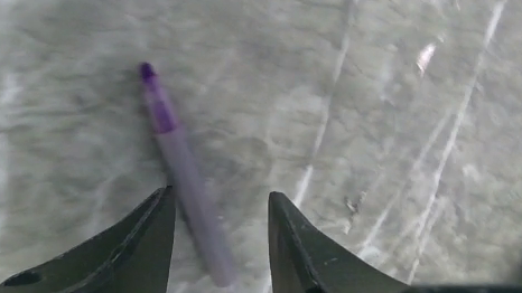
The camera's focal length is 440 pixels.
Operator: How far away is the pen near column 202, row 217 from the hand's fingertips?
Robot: 3.2 centimetres.
